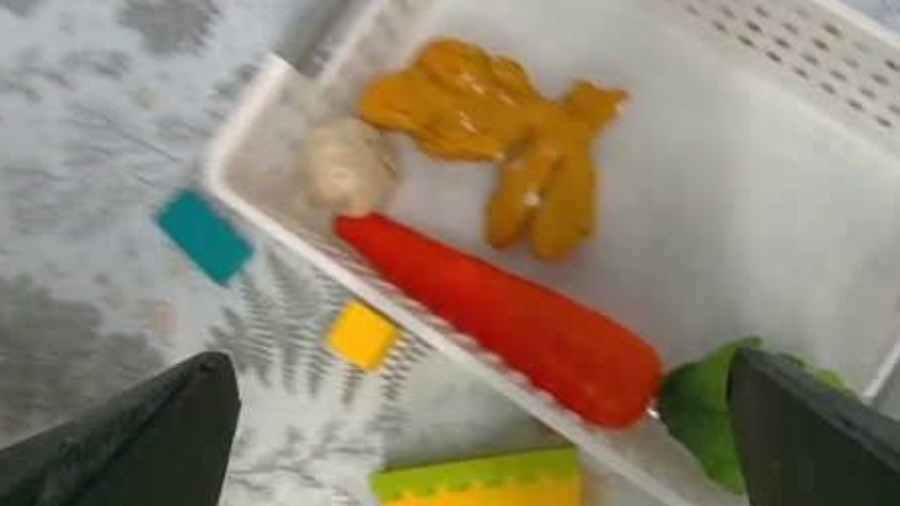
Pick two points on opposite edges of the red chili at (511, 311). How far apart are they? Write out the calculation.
True span ≈ 16.2 cm
Endpoints: (365, 214), (651, 405)
Apparent span = √((651 − 365)² + (405 − 214)²) = 344 px
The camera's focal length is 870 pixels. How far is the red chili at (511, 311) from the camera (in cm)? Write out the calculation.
Depth = focal length × true span / apparent span = 870 × 16.2 / 344 = 41.0 cm
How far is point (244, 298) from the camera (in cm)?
44.7
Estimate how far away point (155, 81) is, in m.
0.470
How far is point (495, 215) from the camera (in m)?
0.423
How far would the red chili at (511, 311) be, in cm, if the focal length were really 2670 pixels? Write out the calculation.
Depth = focal length × true span / apparent span = 2670 × 16.2 / 344 = 125.7 cm
